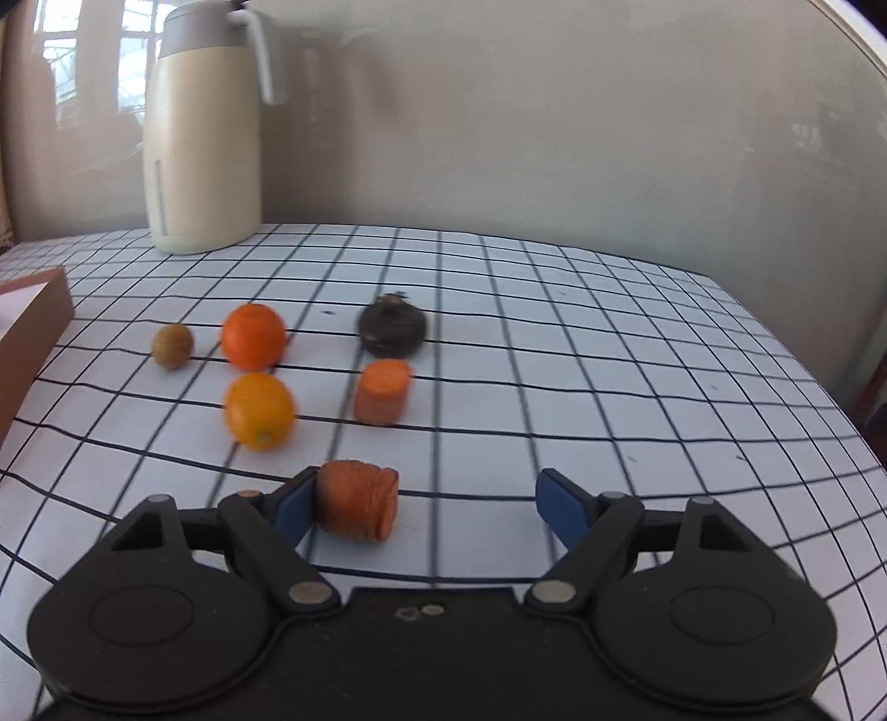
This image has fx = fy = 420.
Which horizontal direction does the kiwi at (172, 346) take toward the upright carrot chunk at (383, 399) in this image, right or left? right
Compared with the dark mangosteen at (392, 330), is the kiwi at (172, 346) further right or left in the photo? left
Is the upright carrot chunk at (383, 399) more than 10 millimeters in width? Answer yes or no. yes
Would the yellow-orange citrus at (259, 410) need to be nudged right or left to be horizontally centred in the image? right
